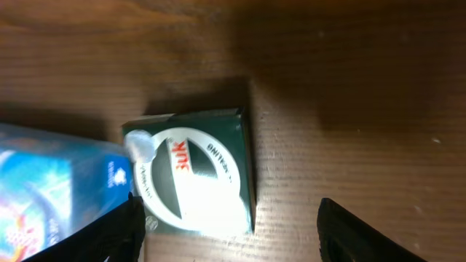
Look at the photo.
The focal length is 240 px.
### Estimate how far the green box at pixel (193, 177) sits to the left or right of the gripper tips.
Left: 1.9 centimetres.

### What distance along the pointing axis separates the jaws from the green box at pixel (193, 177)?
2.5 centimetres.

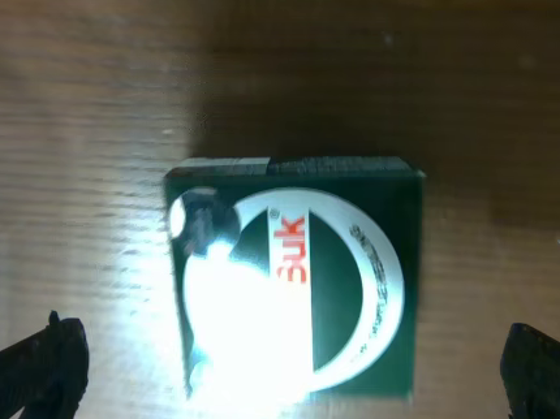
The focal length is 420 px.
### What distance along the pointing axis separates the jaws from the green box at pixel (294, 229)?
1.4 centimetres.

